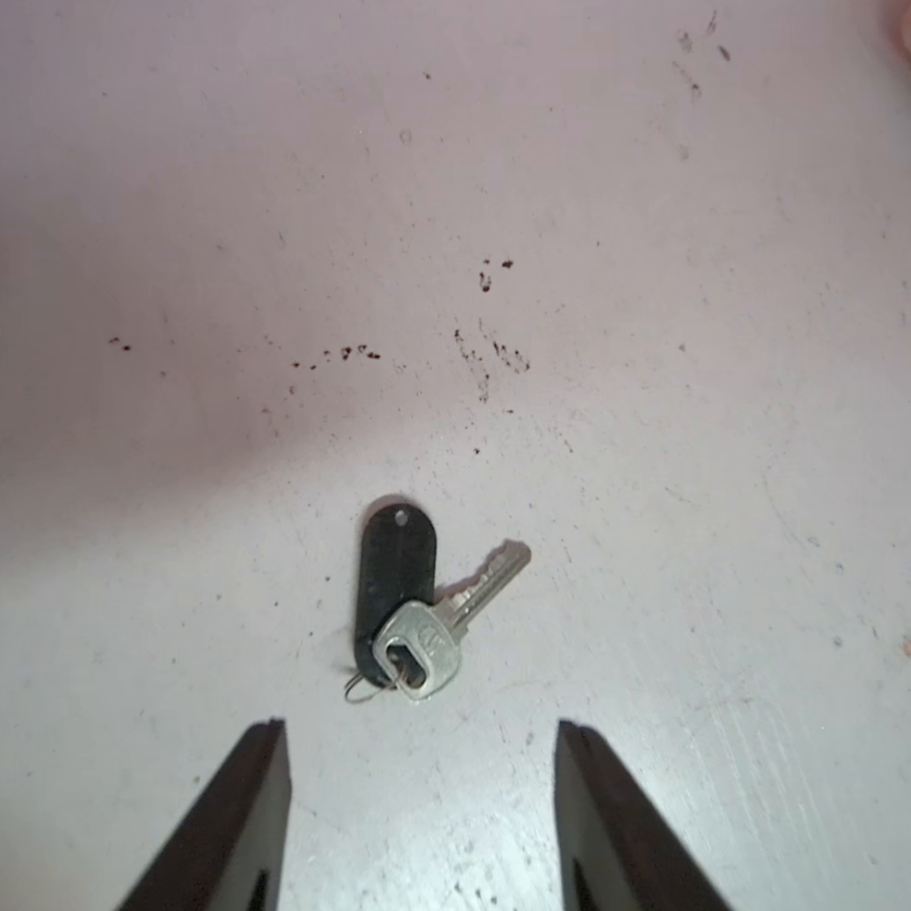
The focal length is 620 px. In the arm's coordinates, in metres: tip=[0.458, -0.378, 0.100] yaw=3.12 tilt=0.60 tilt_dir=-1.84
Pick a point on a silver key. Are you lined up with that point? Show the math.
Silver key: pixel (423, 631)
Where the gripper would land if lowered vertically: (370, 639)
Gap right in the image ≈ 0.015 m
Gap up in the image ≈ 0.001 m
Image right, in the arm's axes = (cos(yaw), sin(yaw)) = (cos(3.12), sin(3.12)) = (-1.000, 0.022)
Image up, in the arm's axes = (-sin(yaw), cos(yaw)) = (-0.022, -1.000)
Move = gap right × image right + gap up × image up = 0.015 × (-1.000, 0.022) + 0.001 × (-0.022, -1.000) = (-0.015, -0.001) m
Target = tip + move = (0.458, -0.378) + (-0.015, -0.001) = (0.443, -0.379) m
Length of the move = √((-0.015)² + (-0.001)²) = 0.015 m
Lined up (within 0.02 m)? 0.015 < 0.02, so yes
